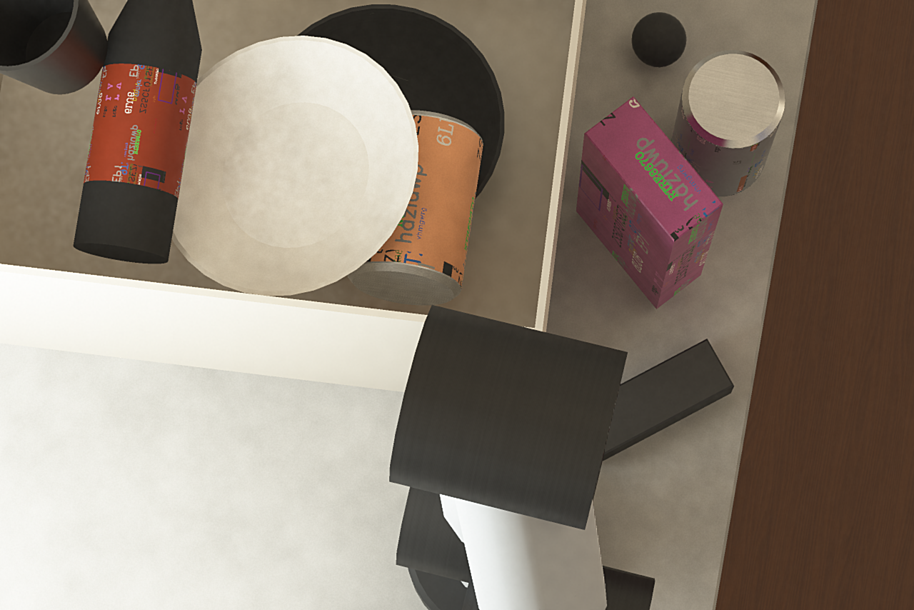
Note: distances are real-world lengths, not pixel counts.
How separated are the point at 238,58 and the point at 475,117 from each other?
17.8 centimetres

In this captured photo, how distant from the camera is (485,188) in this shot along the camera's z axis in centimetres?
171.2

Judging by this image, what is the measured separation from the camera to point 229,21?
1743mm

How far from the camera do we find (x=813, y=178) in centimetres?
255.9

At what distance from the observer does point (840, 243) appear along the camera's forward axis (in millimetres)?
2543

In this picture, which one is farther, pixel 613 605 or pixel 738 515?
pixel 738 515

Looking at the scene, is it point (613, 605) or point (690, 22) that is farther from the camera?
point (690, 22)

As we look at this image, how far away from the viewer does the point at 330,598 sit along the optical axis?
5.420 ft

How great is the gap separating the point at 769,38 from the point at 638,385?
0.885 feet

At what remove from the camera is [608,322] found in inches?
66.60

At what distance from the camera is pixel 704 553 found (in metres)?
1.654

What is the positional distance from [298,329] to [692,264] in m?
0.276

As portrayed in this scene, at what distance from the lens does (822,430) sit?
2.499 meters

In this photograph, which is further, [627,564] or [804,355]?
[804,355]

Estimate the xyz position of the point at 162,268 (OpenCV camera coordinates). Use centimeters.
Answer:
(-20.1, -2.5, 170.3)

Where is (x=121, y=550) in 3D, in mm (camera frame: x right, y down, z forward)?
(-223, 163, 1662)

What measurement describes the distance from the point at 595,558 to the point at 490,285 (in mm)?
357
